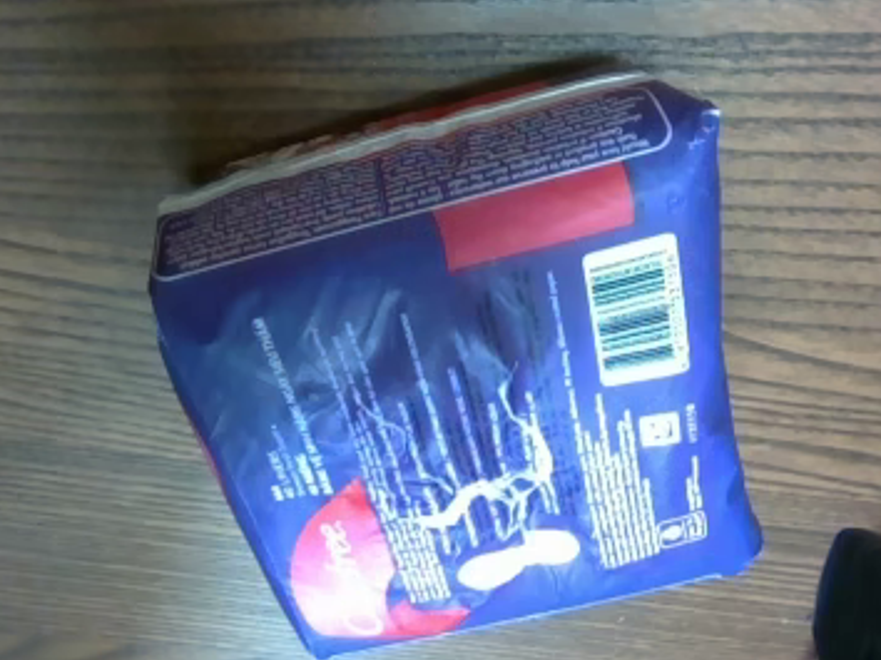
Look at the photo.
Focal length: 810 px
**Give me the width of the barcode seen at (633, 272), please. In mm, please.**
about 19 mm

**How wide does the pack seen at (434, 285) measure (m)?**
about 0.114 m

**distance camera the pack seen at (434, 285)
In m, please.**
about 0.160 m

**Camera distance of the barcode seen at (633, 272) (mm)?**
about 160 mm

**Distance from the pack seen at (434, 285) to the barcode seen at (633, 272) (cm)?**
about 3.9 cm

